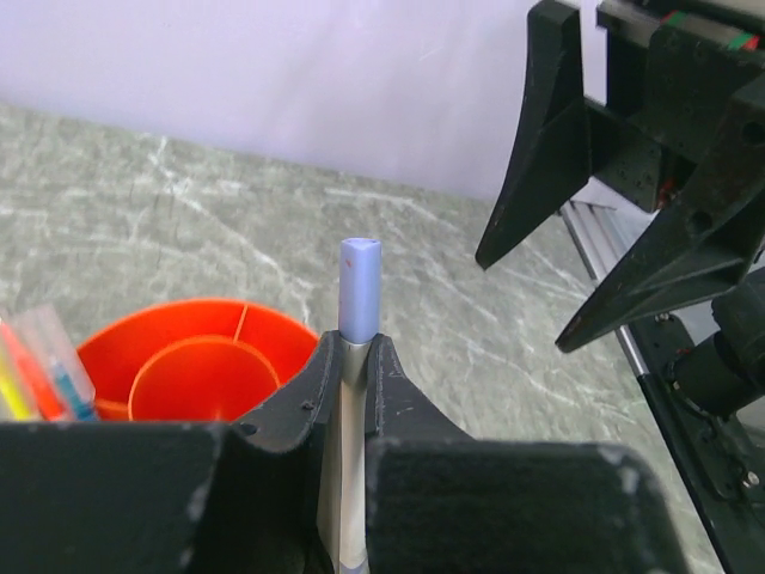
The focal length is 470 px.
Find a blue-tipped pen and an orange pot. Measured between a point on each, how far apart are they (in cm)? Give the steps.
Blue-tipped pen: pixel (359, 280), depth ≈ 13.6 cm
Orange pot: pixel (193, 359), depth ≈ 22.1 cm
Offset in the image plane ≈ 9.0 cm
Depth offset = 22.1 − 13.6 = 8.5 cm
Total distance = √(offset in the image plane² + depth offset²) = √(9.0² + 8.5²) = 12.4 cm
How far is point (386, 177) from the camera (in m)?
0.57
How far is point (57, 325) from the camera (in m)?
0.19
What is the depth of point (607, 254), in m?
0.58
